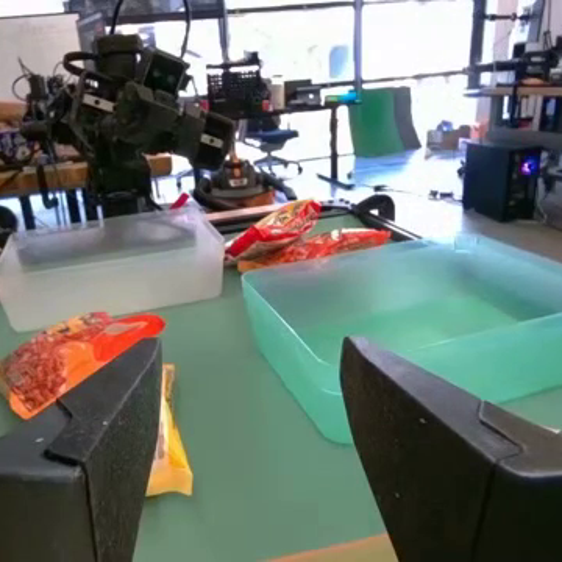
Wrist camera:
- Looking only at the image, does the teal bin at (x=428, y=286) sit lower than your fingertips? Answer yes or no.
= No
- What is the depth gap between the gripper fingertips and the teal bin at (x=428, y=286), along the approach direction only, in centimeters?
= 36.3
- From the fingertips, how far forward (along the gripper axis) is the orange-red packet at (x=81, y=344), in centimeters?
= 23.8
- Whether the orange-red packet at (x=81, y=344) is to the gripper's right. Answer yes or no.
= No
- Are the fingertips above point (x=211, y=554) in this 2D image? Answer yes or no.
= Yes
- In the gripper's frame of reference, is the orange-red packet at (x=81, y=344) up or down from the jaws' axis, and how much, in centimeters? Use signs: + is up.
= -11.9
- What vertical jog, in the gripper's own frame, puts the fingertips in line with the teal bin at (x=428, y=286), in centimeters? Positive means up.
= -12.1
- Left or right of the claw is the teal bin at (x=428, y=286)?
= right
